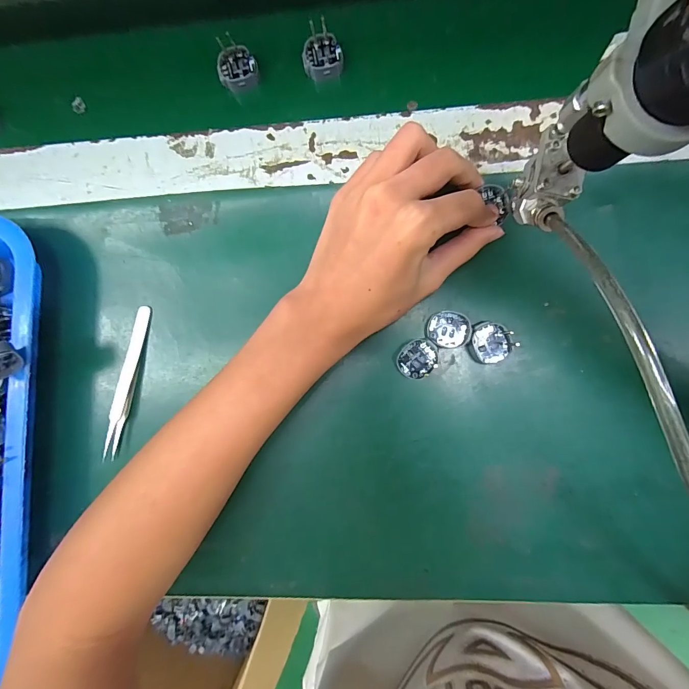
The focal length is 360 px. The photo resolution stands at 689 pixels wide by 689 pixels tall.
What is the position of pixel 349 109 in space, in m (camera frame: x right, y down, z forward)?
(0.004, -0.193, 0.295)

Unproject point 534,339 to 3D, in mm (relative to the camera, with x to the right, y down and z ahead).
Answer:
(129, -3, 244)

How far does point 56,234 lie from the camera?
0.273m

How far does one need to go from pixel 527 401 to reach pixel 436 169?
16.1 centimetres

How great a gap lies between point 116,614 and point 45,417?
15.7 centimetres

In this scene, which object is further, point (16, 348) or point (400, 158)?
point (16, 348)

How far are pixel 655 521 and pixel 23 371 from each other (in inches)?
17.09

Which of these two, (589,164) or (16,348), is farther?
(16,348)

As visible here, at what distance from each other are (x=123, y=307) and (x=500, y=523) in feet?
1.028

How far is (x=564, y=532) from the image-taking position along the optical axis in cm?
24.6

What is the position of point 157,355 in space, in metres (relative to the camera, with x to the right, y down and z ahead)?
(-0.138, 0.009, 0.267)

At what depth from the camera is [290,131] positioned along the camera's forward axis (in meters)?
0.261

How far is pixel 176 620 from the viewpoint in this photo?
85.1 centimetres

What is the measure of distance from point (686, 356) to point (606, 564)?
0.150 metres

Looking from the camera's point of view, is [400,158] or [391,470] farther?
[391,470]

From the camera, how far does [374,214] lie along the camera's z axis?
189 millimetres

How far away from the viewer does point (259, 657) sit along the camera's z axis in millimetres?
606

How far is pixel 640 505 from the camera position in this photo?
239mm

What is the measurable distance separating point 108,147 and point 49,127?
76mm

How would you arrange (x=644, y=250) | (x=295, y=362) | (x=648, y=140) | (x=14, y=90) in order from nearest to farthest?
(x=648, y=140) → (x=295, y=362) → (x=644, y=250) → (x=14, y=90)

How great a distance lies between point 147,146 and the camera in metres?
0.269

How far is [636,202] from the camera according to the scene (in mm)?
238

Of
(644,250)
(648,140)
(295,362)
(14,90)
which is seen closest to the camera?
(648,140)
